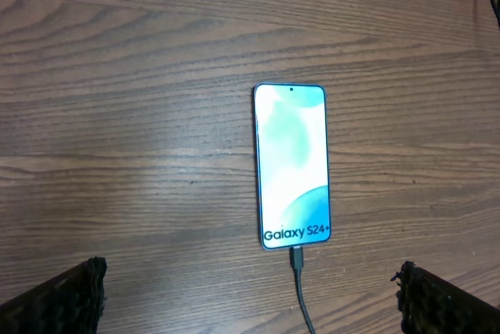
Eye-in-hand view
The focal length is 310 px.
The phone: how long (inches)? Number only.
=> 6.2
